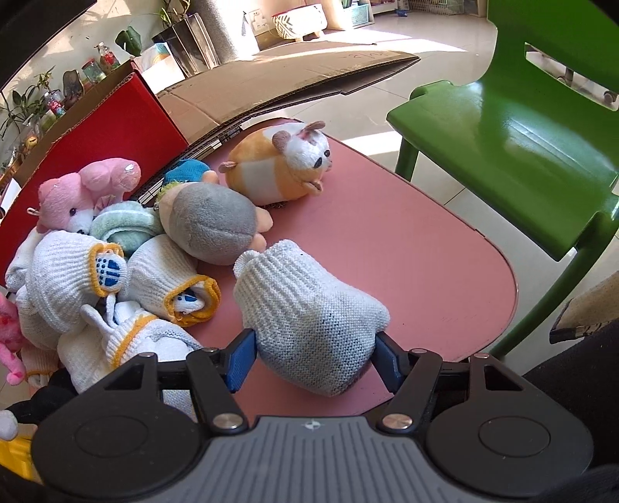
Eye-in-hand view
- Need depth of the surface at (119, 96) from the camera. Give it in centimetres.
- 19.2 centimetres
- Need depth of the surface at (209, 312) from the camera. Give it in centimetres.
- 21.2 centimetres
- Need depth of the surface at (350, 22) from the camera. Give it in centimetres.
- 130.0 centimetres
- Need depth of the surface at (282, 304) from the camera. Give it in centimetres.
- 12.3 centimetres
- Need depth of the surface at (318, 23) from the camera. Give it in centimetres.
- 126.2 centimetres
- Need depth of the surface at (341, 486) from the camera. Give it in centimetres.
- 3.9 centimetres
